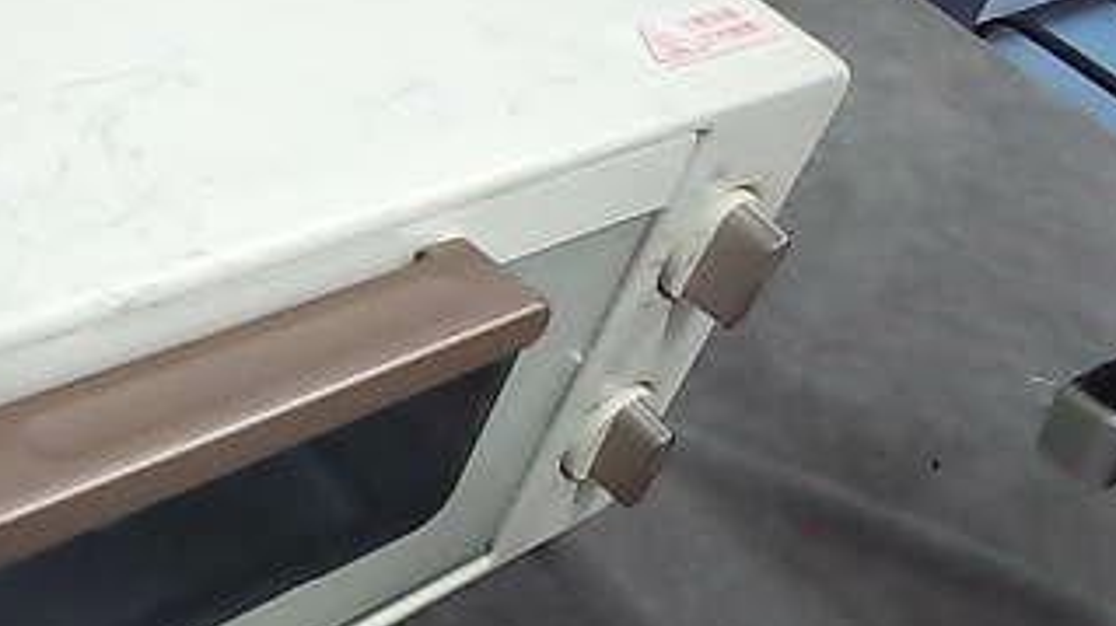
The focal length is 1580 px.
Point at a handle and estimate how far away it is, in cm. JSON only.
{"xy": [8, 480], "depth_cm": 24.6}
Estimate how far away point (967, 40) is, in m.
1.002
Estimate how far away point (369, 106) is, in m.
0.329
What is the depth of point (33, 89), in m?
0.300
